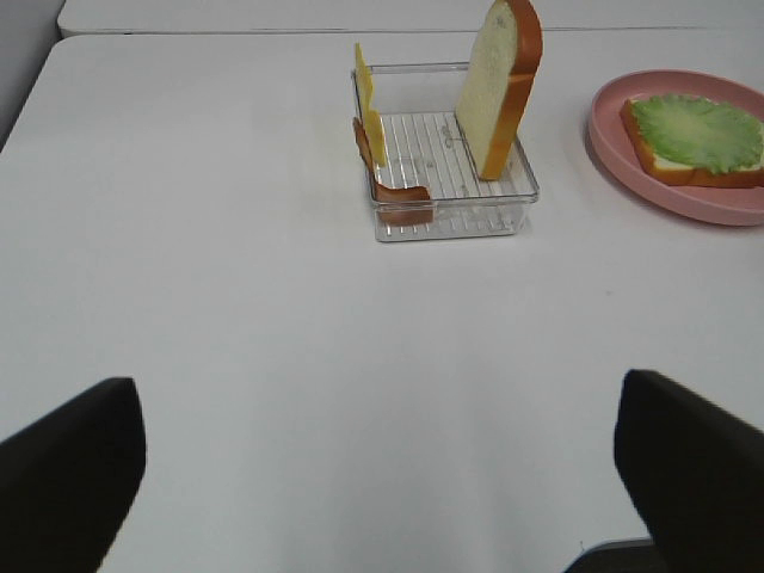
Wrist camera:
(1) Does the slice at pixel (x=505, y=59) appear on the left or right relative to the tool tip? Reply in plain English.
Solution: Relative to the gripper, the slice at pixel (x=505, y=59) is on the right.
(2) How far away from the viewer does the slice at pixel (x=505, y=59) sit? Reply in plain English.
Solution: The camera sees the slice at pixel (x=505, y=59) at a depth of 468 mm.
